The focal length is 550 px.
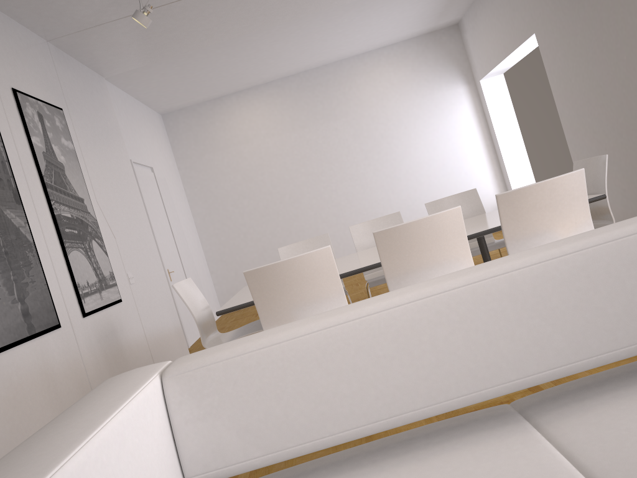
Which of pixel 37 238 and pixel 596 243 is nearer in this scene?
pixel 596 243

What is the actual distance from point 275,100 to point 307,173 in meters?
1.33

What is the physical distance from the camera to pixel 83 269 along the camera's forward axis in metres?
4.31

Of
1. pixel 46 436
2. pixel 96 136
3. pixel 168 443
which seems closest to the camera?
pixel 46 436

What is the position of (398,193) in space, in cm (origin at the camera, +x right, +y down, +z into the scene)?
(134, -56, 925)

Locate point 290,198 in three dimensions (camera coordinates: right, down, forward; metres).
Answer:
(-0.47, -0.48, 9.26)

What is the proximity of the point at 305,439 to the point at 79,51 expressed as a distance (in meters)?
5.30

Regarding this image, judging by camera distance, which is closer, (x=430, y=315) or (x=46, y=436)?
(x=46, y=436)

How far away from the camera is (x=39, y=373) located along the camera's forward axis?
3.35 metres

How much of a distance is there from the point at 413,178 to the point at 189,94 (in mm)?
3862

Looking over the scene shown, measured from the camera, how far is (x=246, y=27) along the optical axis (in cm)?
609

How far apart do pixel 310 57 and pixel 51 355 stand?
248 inches

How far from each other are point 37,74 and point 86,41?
834 mm

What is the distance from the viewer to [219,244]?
9.29 meters

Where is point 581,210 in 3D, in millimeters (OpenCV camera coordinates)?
(1376, -91, 2889)

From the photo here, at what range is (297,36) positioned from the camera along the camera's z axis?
7422mm

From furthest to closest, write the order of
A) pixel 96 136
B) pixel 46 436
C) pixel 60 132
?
pixel 96 136, pixel 60 132, pixel 46 436

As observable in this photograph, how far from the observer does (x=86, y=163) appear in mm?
5036

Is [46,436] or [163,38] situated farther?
[163,38]

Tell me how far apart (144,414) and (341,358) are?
0.41 metres

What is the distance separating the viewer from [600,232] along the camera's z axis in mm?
1252

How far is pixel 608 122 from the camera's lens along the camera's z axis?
18.6 feet

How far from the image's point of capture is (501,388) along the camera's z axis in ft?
3.83
